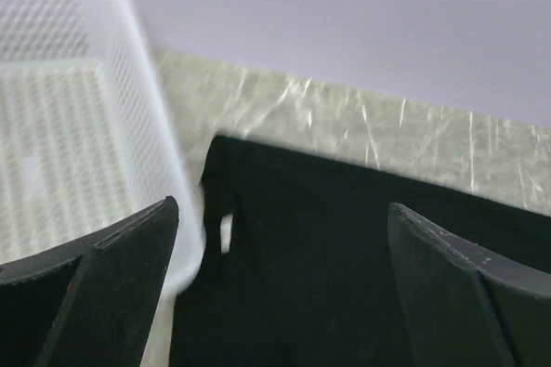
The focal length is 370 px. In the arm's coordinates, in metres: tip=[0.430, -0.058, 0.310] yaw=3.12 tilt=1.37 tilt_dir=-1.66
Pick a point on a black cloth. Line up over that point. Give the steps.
Black cloth: pixel (298, 308)
Going straight down, the gripper lands at: (197, 298)
Error right in the image ≈ 0.116 m
Error up in the image ≈ -0.003 m
Image right, in the arm's axes = (cos(yaw), sin(yaw)) = (cos(3.12), sin(3.12)) = (-1.000, 0.022)
Image up, in the arm's axes = (-sin(yaw), cos(yaw)) = (-0.022, -1.000)
Move = error right * image right + error up * image up = 0.116 * (-1.000, 0.022) + (-0.003) * (-0.022, -1.000) = (-0.116, 0.006) m
Goal = tip + move = (0.430, -0.058) + (-0.116, 0.006) = (0.314, -0.052) m
Distance to move = sqrt((-0.116)^2 + 0.006^2) = 0.116 m
Already lined up (within 0.02 m)? 0.116 >= 0.02, so no
